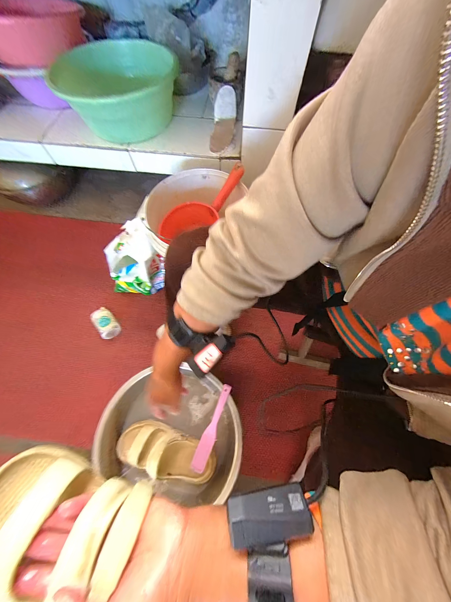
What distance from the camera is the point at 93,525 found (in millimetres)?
207

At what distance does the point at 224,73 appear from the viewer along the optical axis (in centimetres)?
67.3

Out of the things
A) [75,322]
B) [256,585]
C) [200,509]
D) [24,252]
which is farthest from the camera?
[24,252]

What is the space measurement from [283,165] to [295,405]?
68.6 centimetres

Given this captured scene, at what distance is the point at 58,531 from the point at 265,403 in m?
0.56

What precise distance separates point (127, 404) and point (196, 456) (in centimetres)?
23.7

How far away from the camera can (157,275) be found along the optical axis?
0.76 m

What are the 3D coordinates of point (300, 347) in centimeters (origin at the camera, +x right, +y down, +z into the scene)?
(25.6, 16.0, 70.8)

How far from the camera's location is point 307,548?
17.3 cm

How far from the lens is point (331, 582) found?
157 millimetres

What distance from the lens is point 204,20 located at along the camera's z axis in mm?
719

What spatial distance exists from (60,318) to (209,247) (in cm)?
88.0

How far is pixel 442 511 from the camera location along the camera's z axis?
0.16m

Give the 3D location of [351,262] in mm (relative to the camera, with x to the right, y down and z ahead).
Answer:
(141, -43, 231)

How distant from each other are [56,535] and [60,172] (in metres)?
1.13

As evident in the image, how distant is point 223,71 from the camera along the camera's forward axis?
67.1 cm

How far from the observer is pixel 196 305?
0.26 meters

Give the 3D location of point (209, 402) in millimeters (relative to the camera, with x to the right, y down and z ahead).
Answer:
(-50, 312, 637)

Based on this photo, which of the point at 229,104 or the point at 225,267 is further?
the point at 229,104

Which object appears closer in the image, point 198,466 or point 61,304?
point 198,466

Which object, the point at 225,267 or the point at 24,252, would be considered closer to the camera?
the point at 225,267

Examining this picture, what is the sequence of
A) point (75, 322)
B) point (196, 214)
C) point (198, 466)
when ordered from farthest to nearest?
point (75, 322) → point (196, 214) → point (198, 466)

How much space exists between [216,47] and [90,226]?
2.851ft
